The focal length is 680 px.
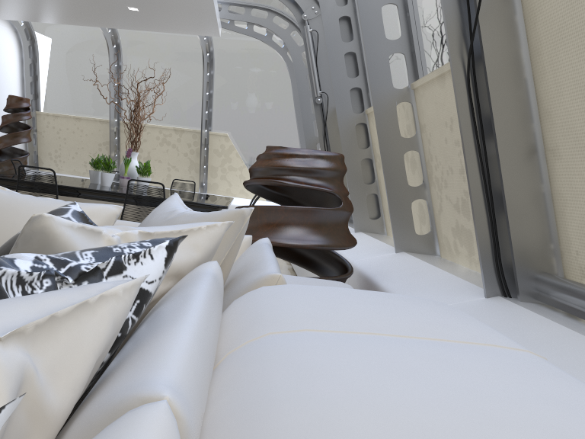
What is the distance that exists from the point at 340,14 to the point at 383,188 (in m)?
1.48

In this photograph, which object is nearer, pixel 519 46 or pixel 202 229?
pixel 202 229

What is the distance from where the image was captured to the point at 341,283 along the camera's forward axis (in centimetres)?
276

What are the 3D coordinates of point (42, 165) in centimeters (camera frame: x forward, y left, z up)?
(1147, 432, 93)

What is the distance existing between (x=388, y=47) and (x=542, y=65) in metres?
1.80

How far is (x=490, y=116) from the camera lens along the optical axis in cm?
248

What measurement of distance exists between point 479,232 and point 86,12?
288 inches

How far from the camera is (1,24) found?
10095mm

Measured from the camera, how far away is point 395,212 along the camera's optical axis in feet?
13.5

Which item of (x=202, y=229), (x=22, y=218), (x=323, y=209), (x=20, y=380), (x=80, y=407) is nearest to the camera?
(x=20, y=380)

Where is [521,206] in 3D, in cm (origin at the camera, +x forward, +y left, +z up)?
(249, -83, 5)

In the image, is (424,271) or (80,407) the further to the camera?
(424,271)

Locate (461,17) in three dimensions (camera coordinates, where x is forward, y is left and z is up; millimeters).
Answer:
(2516, -626, 751)

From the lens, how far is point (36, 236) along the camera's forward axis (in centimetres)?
109

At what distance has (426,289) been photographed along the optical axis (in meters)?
2.95

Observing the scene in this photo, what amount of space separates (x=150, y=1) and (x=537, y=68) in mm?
5998

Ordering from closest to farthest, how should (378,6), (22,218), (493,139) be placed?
(22,218) → (493,139) → (378,6)

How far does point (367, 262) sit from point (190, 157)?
7.30 m

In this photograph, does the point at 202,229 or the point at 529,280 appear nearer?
the point at 202,229

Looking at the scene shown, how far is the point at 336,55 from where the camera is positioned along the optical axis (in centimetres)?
555

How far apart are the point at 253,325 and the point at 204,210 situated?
18.3 feet

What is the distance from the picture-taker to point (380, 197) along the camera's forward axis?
18.5ft

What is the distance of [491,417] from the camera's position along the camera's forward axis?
67cm
